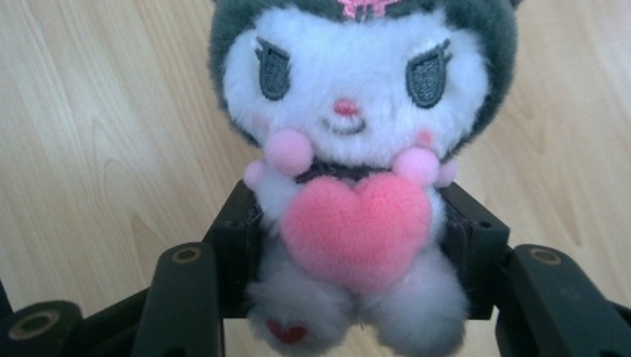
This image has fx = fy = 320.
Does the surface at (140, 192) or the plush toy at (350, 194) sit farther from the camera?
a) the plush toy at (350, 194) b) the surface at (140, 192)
b) the surface at (140, 192)
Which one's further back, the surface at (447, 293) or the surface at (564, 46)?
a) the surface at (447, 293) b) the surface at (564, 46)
b) the surface at (564, 46)
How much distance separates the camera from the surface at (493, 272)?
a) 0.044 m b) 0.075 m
b) 0.075 m
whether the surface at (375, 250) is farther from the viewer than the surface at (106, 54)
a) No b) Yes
a) No
